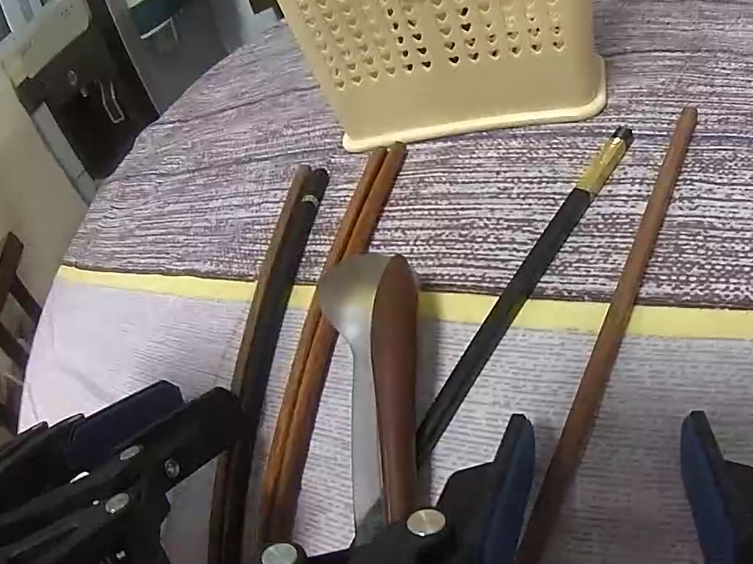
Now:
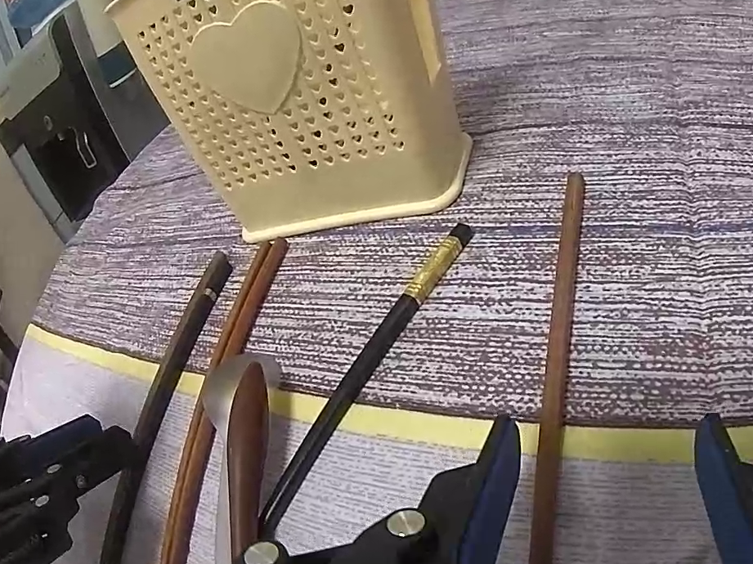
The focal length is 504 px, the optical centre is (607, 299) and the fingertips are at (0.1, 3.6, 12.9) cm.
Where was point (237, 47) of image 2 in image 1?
out of view
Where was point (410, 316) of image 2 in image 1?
[583, 212]
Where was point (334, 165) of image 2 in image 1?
[479, 63]
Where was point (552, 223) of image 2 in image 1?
[713, 134]
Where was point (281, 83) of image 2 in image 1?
out of view
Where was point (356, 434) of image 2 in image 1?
[538, 330]
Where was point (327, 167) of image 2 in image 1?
[470, 64]
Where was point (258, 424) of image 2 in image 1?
[409, 327]
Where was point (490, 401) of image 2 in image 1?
[695, 290]
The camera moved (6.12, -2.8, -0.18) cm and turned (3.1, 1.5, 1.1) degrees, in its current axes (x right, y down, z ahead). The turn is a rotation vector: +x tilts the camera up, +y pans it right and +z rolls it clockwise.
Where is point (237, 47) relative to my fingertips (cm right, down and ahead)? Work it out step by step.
In image 1: out of view, so can't triangulate
Depth by eye: about 13.8 cm
Right of the camera: about -14.5 cm
Down from the camera: about -9.9 cm
From the fingertips = (right, down, depth) - fingertips = (-14.5, -9.9, 13.8) - (0.1, 3.6, 12.9) = (-14.6, -13.5, 0.9) cm
Between the fingers? no
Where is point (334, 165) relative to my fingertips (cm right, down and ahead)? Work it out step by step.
In image 1: (479, 63)
Lens distortion: too large to triangulate
Depth by eye: about 19.5 cm
Right of the camera: about -12.1 cm
Down from the camera: about -6.0 cm
From the fingertips = (right, down, depth) - fingertips = (-12.1, -6.0, 19.5) - (0.1, 3.6, 12.9) = (-12.2, -9.6, 6.6) cm
Between the fingers? no
